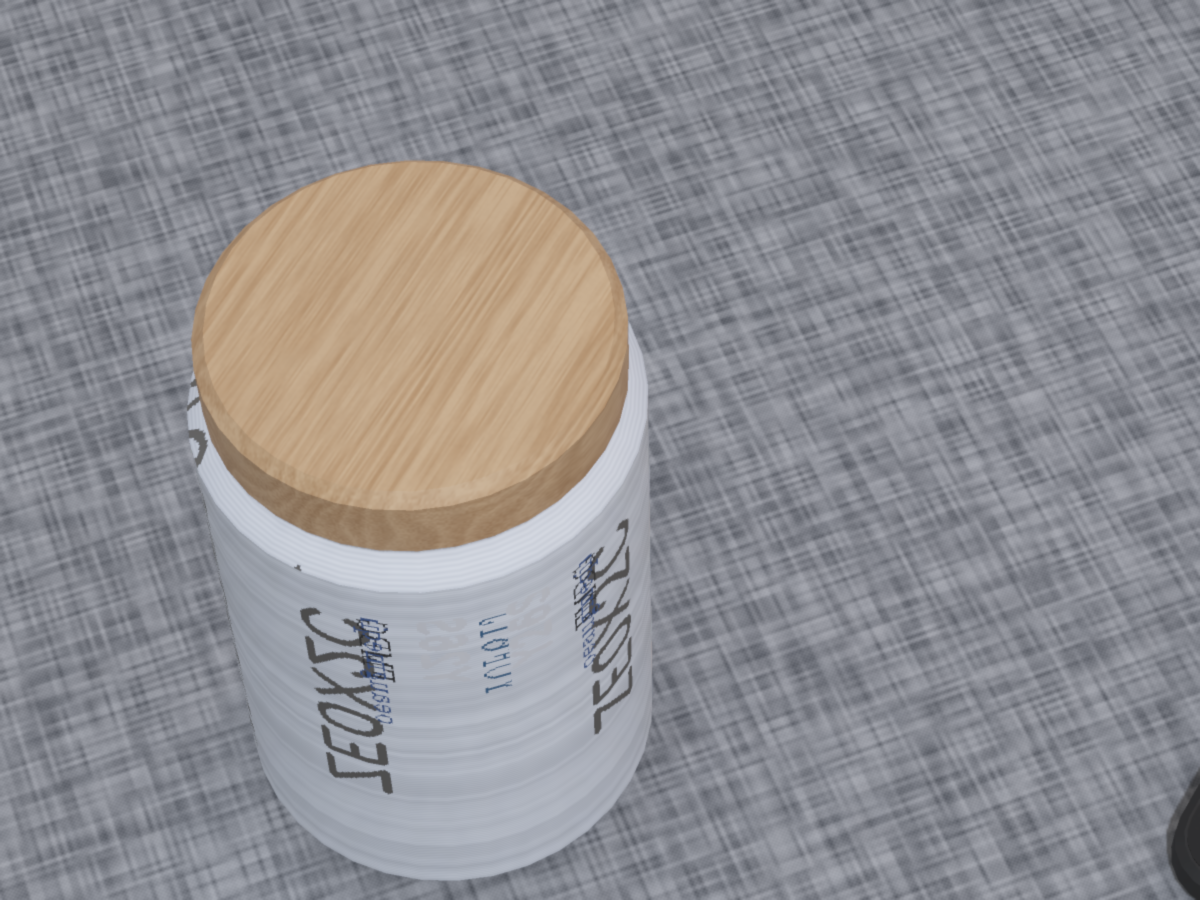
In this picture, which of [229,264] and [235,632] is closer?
[229,264]

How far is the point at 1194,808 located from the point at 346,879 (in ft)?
0.489

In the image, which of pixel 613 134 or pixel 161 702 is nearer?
pixel 161 702

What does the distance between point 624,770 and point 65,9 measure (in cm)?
22.7

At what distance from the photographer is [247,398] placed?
482mm

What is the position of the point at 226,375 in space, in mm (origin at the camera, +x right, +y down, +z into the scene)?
(-56, -11, 485)

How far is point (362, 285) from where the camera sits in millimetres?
494

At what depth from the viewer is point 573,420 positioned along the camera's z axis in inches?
18.85

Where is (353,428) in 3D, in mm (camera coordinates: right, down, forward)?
(-36, -3, 479)

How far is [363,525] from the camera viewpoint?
0.477 meters

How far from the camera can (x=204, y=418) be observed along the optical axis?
0.495 m

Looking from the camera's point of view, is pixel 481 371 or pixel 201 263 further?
pixel 201 263

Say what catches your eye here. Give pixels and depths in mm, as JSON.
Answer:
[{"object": "jar", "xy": [430, 513], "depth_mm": 474}]

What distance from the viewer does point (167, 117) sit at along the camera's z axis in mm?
672

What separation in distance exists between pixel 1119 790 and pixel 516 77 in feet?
0.666

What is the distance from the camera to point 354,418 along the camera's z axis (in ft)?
1.574

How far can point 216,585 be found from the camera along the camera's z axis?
23.86 inches

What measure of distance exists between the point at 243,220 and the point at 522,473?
19.7cm
